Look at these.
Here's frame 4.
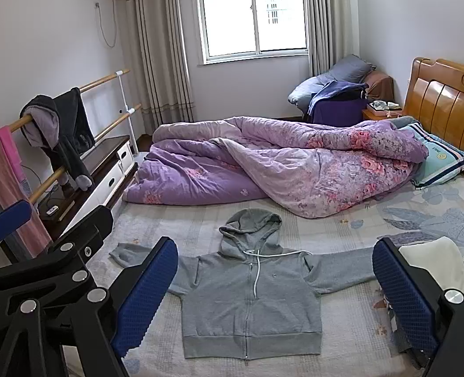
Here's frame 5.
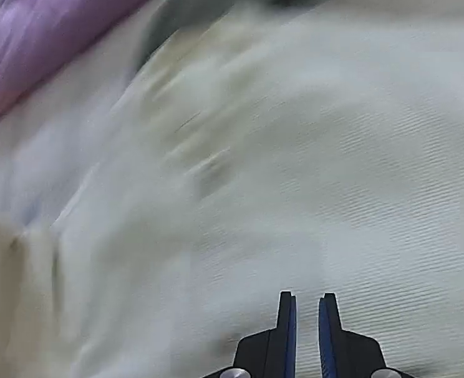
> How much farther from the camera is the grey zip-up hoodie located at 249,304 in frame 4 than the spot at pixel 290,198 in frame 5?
54.1 centimetres
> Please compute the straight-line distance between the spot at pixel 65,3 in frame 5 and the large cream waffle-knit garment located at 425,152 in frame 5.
65.9 centimetres
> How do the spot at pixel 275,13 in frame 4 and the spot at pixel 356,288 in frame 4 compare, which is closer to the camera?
the spot at pixel 356,288 in frame 4
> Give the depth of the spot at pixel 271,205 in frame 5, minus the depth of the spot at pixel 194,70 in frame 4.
-312.1 centimetres
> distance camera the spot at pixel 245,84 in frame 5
37.5 centimetres
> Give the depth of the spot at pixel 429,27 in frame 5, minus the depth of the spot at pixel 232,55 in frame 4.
-310.2 centimetres
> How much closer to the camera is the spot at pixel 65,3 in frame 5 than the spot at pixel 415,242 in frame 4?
30.0 centimetres
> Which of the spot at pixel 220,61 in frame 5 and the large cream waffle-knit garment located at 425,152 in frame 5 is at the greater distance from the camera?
the spot at pixel 220,61 in frame 5
